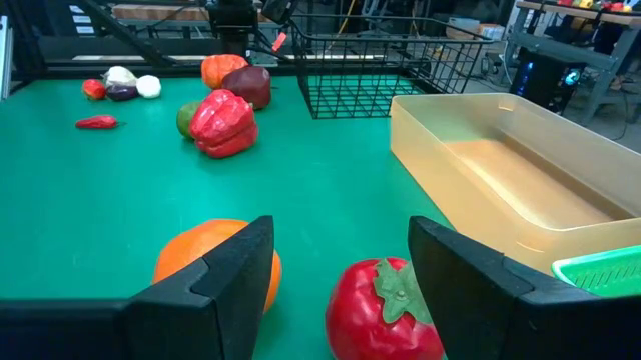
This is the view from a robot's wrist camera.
If the red lumpy pepper seen at column 223, row 129 were nudged slightly to the left in the image, would the gap between it and the tomato seen at column 375, row 329 in the photo shrink?
Answer:
No.
Which half, bottom or top, does the red lumpy pepper seen at column 223, row 129 occupy after the frame is given a three-quarter turn anticlockwise?
Answer:
Top.
If you set aside whichever of the tomato seen at column 375, row 329 and the red lumpy pepper seen at column 223, row 129 is farther from the camera, is the red lumpy pepper seen at column 223, row 129 what remains?
Answer:
No.
